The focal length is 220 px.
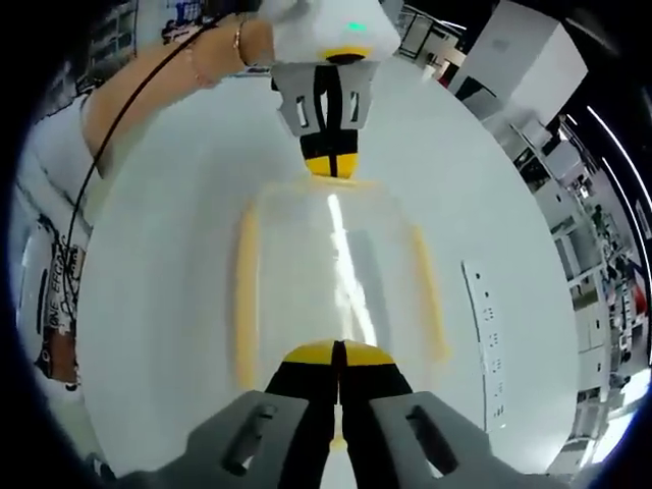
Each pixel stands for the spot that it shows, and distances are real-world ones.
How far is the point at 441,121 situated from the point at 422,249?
51.7cm

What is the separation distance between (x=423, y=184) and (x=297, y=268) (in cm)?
25.4

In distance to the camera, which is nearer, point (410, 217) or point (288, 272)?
point (288, 272)

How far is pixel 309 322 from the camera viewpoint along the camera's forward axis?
0.647 ft

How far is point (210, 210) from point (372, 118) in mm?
376

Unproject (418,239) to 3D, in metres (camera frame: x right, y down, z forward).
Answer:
(0.109, -0.010, 0.276)

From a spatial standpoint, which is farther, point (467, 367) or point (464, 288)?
point (464, 288)

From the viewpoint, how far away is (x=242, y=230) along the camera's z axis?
0.729 ft

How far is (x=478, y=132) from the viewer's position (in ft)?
2.036

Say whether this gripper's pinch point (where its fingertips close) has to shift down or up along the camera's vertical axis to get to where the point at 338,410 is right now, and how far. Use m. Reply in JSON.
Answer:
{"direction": "down", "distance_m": 0.099}

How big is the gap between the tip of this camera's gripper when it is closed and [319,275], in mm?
102

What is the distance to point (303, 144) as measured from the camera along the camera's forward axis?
156mm

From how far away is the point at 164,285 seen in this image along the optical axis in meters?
0.171

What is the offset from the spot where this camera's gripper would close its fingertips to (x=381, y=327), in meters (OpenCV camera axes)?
(0.035, 0.028, 0.084)

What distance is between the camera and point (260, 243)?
22.1 cm

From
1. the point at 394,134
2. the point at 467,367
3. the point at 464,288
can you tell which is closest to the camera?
the point at 467,367

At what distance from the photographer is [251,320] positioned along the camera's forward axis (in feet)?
0.604

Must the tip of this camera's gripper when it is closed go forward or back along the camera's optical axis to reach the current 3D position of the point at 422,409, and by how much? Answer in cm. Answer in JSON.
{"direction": "back", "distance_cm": 7.8}

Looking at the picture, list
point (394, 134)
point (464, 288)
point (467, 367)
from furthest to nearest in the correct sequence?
point (394, 134) → point (464, 288) → point (467, 367)

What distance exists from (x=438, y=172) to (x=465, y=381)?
0.363 metres

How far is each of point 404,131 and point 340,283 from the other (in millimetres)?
381

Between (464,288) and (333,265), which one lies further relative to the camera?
(464,288)

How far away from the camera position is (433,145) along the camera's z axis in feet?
1.389

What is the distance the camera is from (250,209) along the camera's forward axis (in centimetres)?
23.6

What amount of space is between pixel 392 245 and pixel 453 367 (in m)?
0.176

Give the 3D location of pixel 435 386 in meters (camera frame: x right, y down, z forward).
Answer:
(0.113, 0.160, 0.191)

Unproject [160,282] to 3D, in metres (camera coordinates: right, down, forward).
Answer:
(-0.188, 0.037, 0.170)
